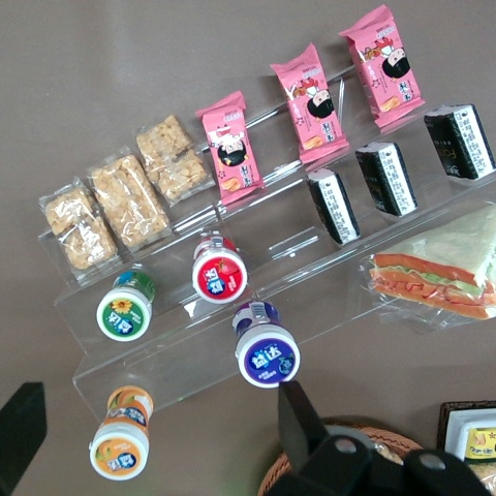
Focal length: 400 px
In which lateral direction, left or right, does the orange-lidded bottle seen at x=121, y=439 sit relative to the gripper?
Left
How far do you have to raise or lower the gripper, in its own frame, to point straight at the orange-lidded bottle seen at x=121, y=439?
Down by 0.153 meters
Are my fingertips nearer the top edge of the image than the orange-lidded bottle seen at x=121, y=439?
Yes
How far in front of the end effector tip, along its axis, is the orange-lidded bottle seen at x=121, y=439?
0.200 meters
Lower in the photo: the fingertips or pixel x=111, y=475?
Pixel x=111, y=475
